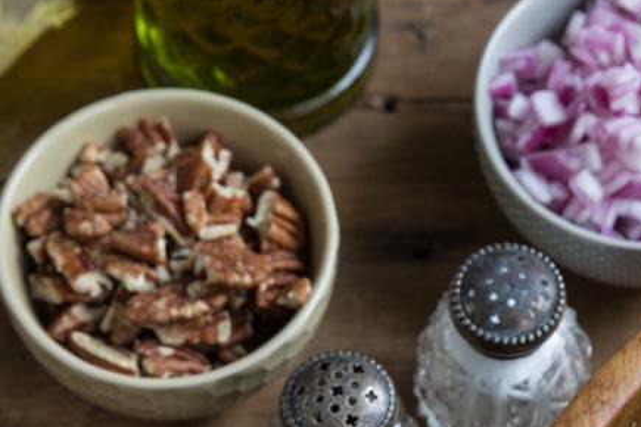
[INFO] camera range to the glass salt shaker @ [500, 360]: 0.723 meters
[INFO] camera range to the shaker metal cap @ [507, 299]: 0.705 meters
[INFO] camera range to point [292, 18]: 0.767 meters
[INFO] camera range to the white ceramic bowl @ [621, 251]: 0.739 meters
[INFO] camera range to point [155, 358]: 0.731 meters
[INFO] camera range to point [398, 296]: 0.784 meters
